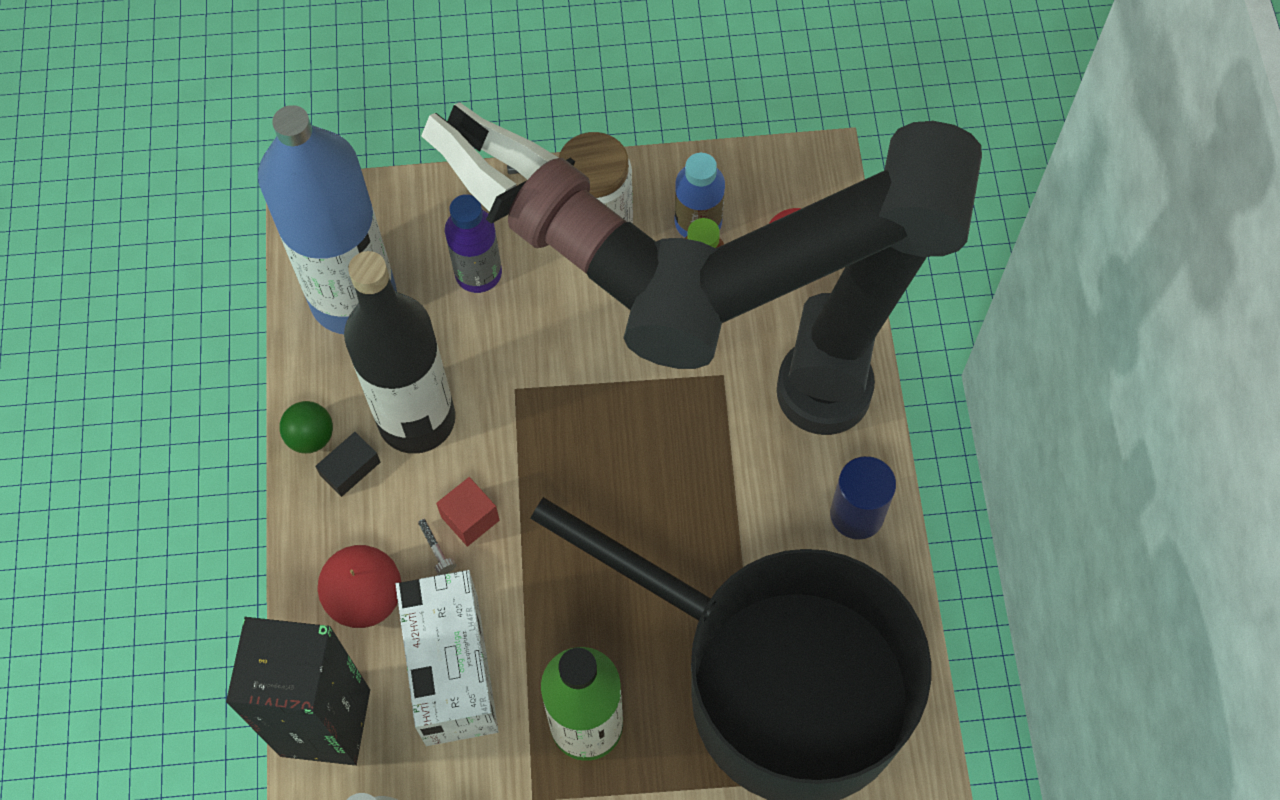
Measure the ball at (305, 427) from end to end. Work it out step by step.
True span ≈ 4.9 cm
Edges: (279, 427), (332, 427)
Span in the image = 332 − 279 = 53 px
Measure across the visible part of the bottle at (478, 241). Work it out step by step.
True span ≈ 4.7 cm
Edges: (448, 248), (496, 238)
Span in the image = √((496 − 448)² + (248 − 238)²) = 49 px
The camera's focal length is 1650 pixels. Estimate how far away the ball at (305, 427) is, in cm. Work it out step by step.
Depth = focal length × true span ÷ span in the image = 1650 × 4.9 ÷ 53 = 152.5 cm
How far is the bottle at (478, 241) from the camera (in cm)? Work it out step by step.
Depth = focal length × true span ÷ span in the image = 1650 × 4.7 ÷ 49 = 158.3 cm
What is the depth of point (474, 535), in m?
1.530
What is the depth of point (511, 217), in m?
1.267
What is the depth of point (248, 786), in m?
2.136
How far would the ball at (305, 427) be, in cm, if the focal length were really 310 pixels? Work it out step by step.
Depth = focal length × true span ÷ span in the image = 310 × 4.9 ÷ 53 = 28.7 cm
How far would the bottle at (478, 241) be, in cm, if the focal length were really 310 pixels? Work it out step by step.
Depth = focal length × true span ÷ span in the image = 310 × 4.7 ÷ 49 = 29.7 cm
